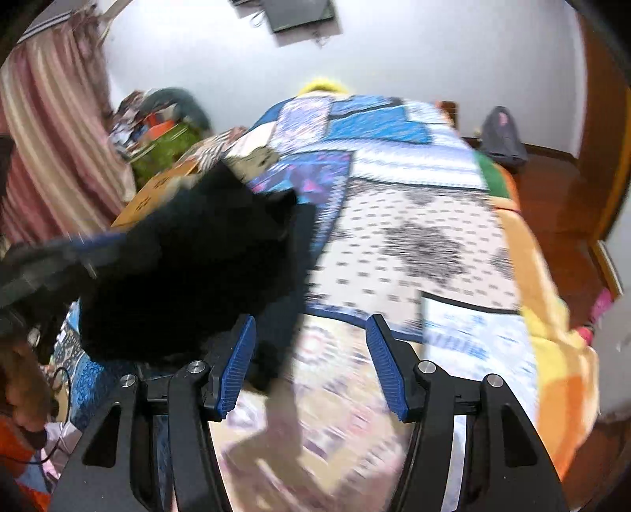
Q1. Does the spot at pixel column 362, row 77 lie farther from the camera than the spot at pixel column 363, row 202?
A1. yes

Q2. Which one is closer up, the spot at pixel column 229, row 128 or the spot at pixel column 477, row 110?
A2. the spot at pixel column 477, row 110

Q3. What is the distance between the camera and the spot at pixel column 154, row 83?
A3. 50.5 inches

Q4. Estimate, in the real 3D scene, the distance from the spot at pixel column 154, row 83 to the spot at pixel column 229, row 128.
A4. 33.0 inches

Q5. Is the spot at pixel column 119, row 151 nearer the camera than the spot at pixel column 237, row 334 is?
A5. no

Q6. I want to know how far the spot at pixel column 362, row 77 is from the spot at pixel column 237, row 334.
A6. 64.7 inches

